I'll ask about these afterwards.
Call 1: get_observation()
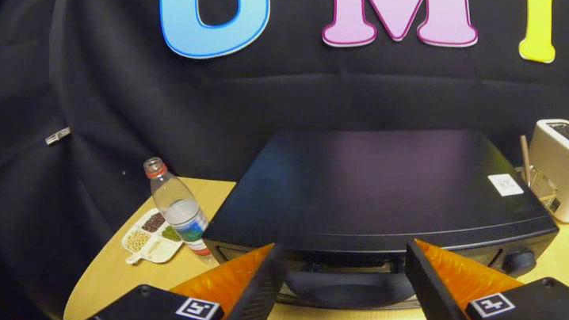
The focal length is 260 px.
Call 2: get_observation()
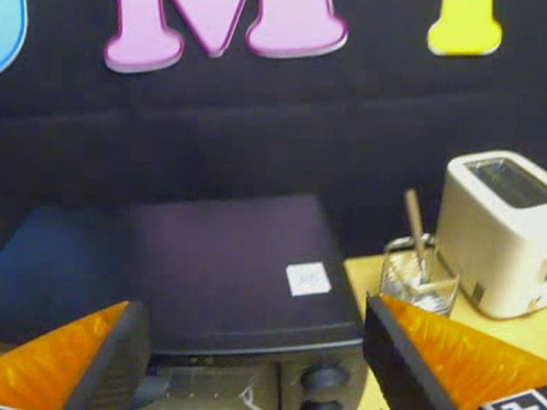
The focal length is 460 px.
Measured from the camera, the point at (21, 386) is 3.8 in away.
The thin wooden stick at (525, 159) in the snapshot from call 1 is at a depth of 12.6 in.
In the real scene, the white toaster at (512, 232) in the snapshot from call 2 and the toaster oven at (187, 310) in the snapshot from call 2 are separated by 13.5 in, point to point.
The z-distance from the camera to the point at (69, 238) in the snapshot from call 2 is 16.6 in.
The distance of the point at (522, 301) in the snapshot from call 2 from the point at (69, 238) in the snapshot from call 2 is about 19.9 in.
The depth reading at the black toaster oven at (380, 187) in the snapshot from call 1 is 9.3 in.
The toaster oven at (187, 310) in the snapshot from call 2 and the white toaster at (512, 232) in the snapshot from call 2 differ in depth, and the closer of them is the toaster oven.
